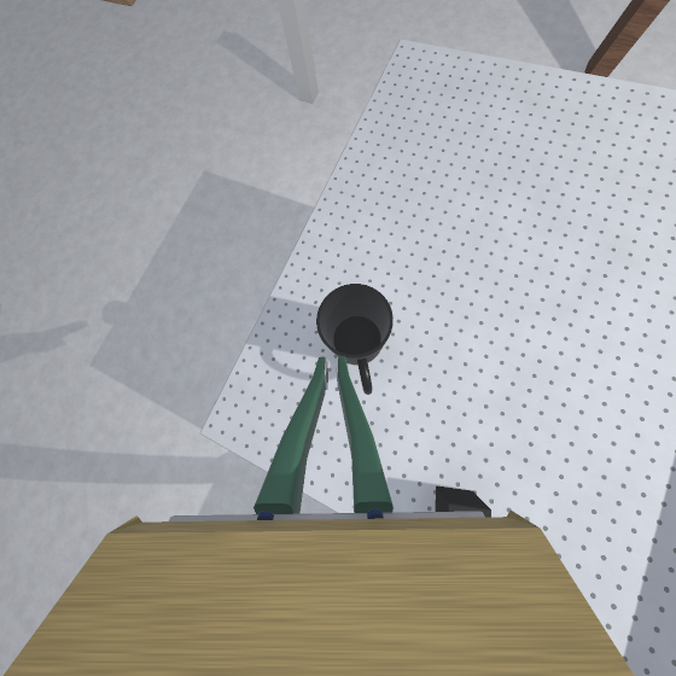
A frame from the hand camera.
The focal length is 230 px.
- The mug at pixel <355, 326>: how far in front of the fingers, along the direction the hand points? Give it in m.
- About 0.156m.
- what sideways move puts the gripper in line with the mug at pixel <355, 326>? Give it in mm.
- Close to 27mm to the right.
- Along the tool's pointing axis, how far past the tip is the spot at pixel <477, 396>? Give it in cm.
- 8.9cm.
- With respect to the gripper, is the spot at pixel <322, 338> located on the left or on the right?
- The spot at pixel <322, 338>? left.
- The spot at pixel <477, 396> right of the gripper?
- Yes.
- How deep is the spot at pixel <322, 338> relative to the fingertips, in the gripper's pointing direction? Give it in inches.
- Something like 2.1in.
